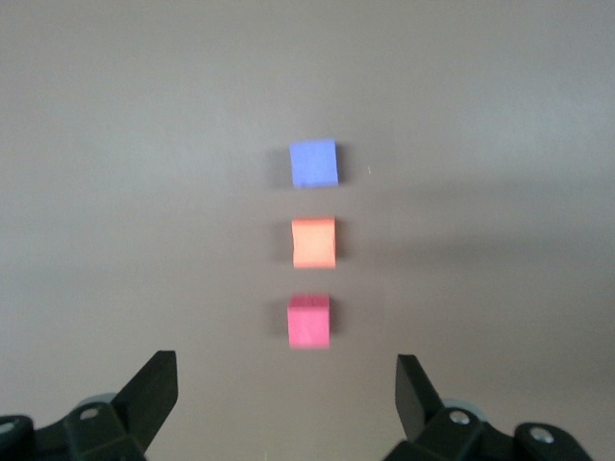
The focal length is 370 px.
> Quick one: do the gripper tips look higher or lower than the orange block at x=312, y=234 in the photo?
lower
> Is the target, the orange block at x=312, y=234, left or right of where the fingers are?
right
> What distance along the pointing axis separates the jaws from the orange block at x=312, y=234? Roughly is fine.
~36 cm
